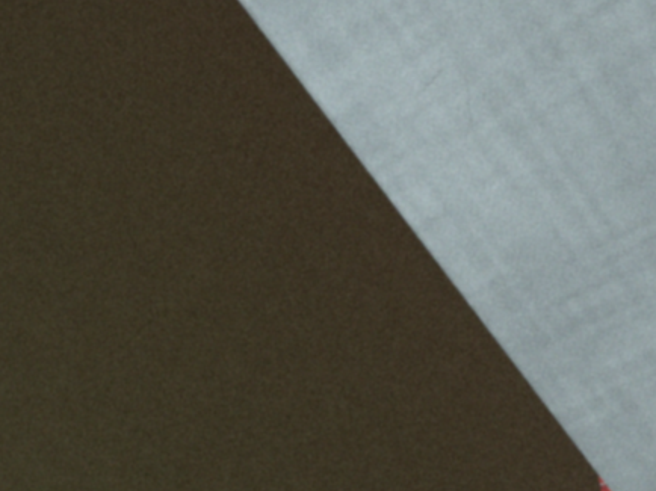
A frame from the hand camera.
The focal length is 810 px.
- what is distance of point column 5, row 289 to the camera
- About 540 millimetres
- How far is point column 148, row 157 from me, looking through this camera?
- About 750 millimetres
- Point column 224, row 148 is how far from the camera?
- About 878 millimetres
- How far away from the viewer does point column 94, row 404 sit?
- About 555 millimetres
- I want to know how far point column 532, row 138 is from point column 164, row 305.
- About 483 millimetres
